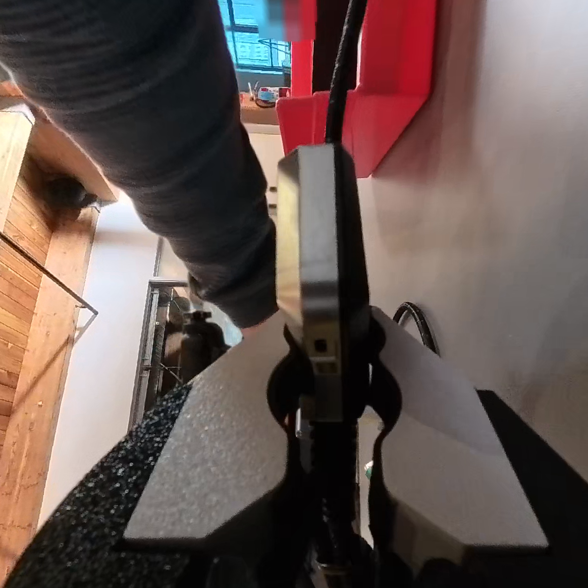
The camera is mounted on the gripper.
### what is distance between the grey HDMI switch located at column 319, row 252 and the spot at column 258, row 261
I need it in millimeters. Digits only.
215

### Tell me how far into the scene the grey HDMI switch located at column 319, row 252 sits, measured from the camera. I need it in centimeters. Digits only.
8.2

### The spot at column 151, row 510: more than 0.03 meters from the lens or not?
yes

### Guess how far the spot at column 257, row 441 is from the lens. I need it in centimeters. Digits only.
7.8

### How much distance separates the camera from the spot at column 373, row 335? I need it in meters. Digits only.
0.114

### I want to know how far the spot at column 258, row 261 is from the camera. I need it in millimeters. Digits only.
294

